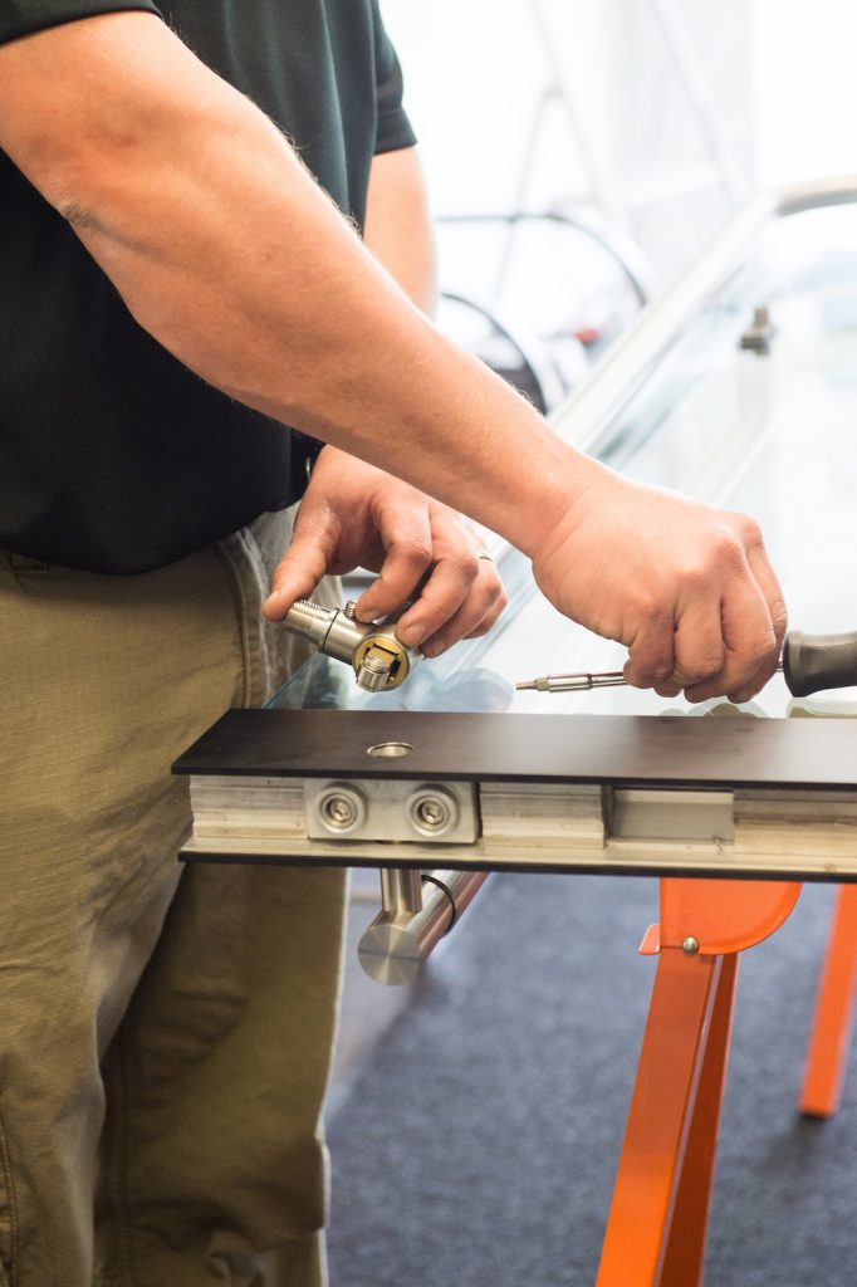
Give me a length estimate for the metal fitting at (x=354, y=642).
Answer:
~62 mm
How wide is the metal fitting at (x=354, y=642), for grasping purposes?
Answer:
~20 mm
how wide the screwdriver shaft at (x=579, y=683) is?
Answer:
~8 mm
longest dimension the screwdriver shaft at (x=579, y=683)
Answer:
~121 mm
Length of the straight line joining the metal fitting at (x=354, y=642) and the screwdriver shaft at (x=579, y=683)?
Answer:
~105 mm
